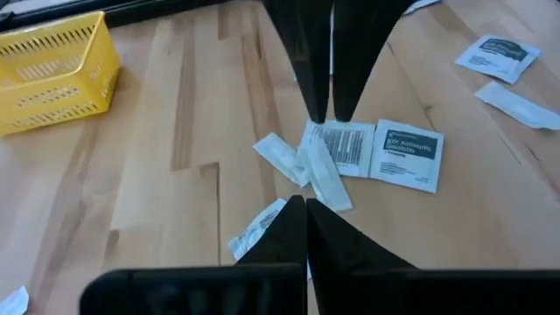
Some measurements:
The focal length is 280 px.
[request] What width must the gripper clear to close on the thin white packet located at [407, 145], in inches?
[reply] about 2 in
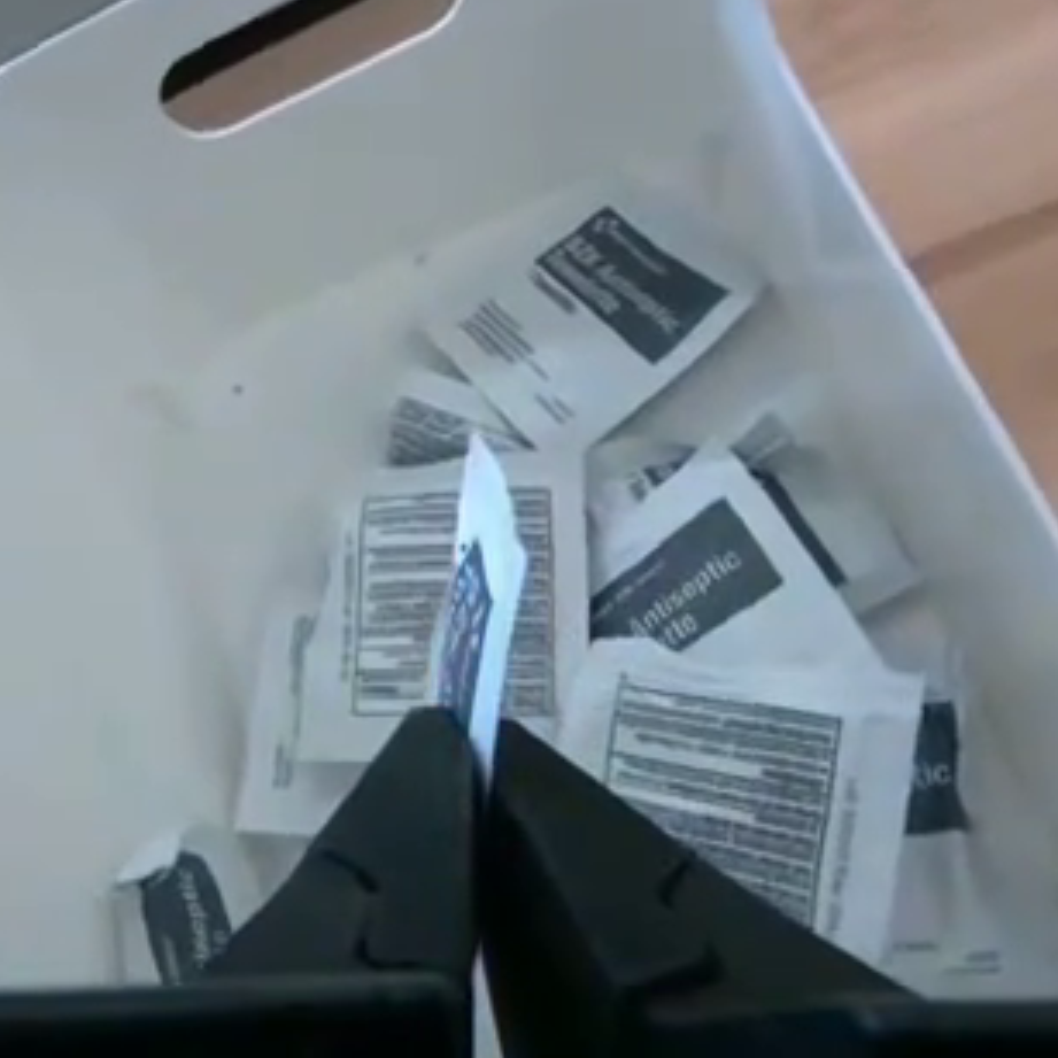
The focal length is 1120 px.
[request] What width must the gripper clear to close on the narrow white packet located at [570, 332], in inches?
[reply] about 2 in
